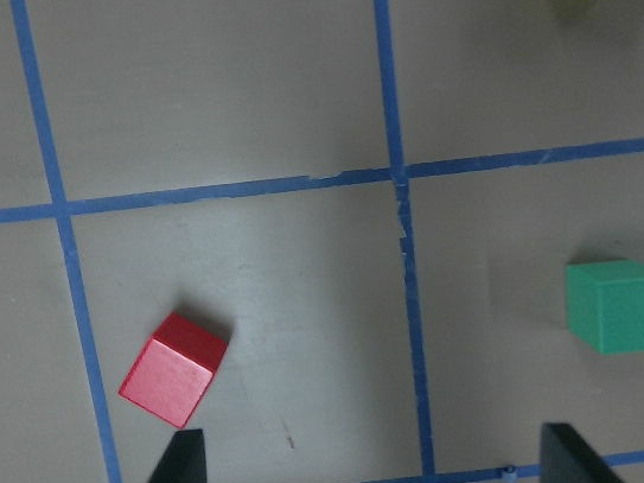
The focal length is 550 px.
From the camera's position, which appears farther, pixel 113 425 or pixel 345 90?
pixel 113 425

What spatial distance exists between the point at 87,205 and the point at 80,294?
65 mm

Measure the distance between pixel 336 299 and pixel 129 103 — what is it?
0.646 feet

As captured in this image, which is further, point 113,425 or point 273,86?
point 113,425

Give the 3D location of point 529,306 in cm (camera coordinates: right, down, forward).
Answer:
(15.2, 4.8, 40.1)

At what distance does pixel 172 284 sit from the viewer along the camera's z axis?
1.303 ft

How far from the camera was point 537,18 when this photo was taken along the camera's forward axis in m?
0.36

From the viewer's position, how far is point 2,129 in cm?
37.6

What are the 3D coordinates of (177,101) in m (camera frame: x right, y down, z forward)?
(-0.098, -0.095, 0.373)

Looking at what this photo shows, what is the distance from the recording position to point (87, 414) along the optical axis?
41.5 centimetres

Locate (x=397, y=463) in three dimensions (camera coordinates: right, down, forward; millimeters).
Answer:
(58, 171, 423)

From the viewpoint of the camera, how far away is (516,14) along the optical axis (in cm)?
36.5

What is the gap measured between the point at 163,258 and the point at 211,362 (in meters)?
0.08

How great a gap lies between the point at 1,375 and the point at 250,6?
321mm

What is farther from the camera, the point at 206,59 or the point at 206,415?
the point at 206,415

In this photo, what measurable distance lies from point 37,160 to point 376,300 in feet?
0.84

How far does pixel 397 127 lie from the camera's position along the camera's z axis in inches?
14.85

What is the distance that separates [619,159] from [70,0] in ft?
1.27

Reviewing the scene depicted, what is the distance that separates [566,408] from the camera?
1.362 feet

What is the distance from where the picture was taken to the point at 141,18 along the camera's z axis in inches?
14.31

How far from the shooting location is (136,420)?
0.42m
